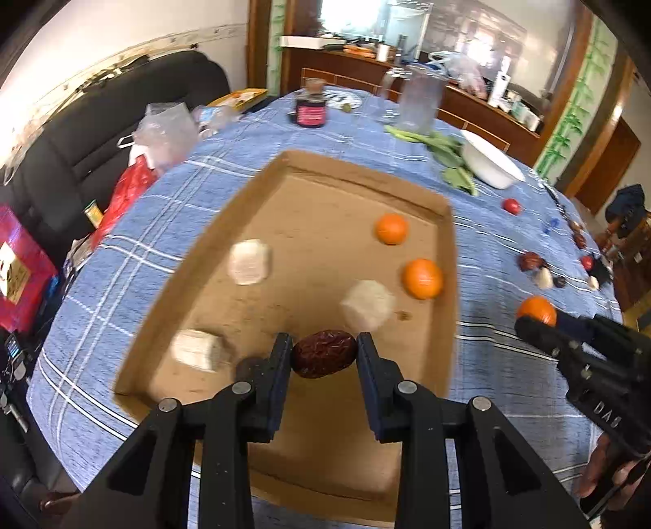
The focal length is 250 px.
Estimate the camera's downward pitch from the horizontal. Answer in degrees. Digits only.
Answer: 54
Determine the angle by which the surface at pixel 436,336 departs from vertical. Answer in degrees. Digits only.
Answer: 11
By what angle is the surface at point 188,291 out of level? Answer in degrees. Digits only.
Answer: 76
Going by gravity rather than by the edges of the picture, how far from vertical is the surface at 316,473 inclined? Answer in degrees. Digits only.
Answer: 88
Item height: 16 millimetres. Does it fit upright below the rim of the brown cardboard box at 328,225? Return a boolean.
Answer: true
